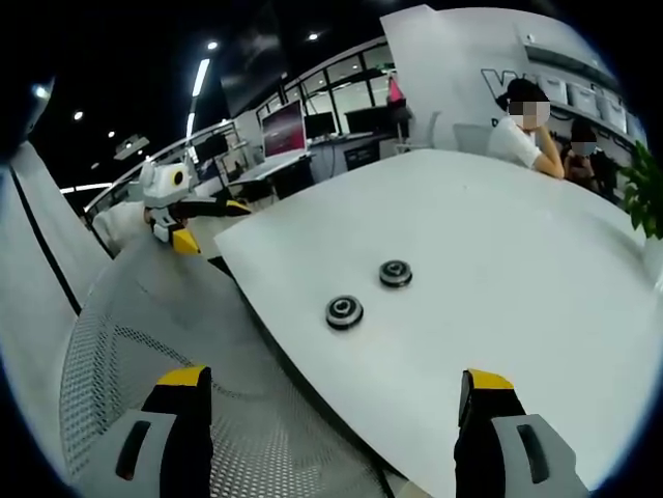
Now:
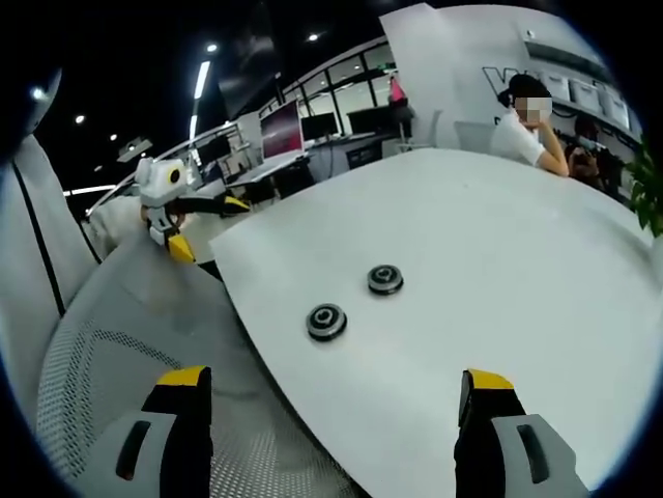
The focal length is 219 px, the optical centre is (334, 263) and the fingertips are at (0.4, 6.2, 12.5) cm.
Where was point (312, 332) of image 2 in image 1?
[331, 321]
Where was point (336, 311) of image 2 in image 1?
[353, 302]
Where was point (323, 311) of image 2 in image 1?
[342, 302]
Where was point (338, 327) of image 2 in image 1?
[356, 317]
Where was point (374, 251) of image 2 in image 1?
[382, 248]
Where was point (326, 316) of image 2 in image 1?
[345, 307]
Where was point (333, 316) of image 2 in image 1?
[350, 307]
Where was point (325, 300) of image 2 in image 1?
[343, 292]
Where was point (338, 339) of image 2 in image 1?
[355, 329]
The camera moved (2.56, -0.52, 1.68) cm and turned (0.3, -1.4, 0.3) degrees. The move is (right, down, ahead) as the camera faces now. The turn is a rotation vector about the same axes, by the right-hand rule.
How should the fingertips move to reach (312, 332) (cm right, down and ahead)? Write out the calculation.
Match in image 1: (331, 321)
Lens distortion: small
With the camera's turn undone = (331, 321) rotated by (-0.3, 1.4, -0.3) degrees = (337, 322)
Shift in x = 337 - 312 = 25 px
Pixels from centre = 337 - 334 = 3 px
Depth = (focal length × move right - pixels from centre × move ahead) / shift = (219 × 2.56 - 3 × 1.68) / 25 = (560.64 - 5.04) / 25 = 555.6 / 25 = 22.2 cm
Right of the camera ≈ -2.3 cm
Down from the camera ≈ 7.2 cm
From the fingertips = (right, down, depth) - fingertips = (-2.3, 7.2, 22.2) - (0.4, 6.2, 12.5) = (-2.7, 1.0, 9.7) cm
Between the fingers? no
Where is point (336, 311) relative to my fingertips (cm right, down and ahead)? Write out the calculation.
Match in image 1: (353, 302)
Lens distortion: small
With the camera's turn undone = (353, 302) rotated by (-0.3, 1.4, -0.3) degrees = (359, 303)
Shift in x = 359 - 336 = 23 px
Pixels from centre = 359 - 334 = 25 px
Depth = (focal length × move right - pixels from centre × move ahead) / shift = (219 × 2.56 - 25 × 1.68) / 23 = (560.64 - 42) / 23 = 518.64 / 23 = 22.5 cm
Right of the camera = (x - centre x) × depth / focal length = (336 - 334) × 22.5 / 219 = 0.2 cm
Down from the camera = (y - centre y) × depth / focal length = (311 - 263) × 22.5 / 219 = 4.9 cm
From the fingertips = (right, down, depth) - fingertips = (0.2, 4.9, 22.5) - (0.4, 6.2, 12.5) = (-0.2, -1.3, 10.0) cm
Between the fingers? no
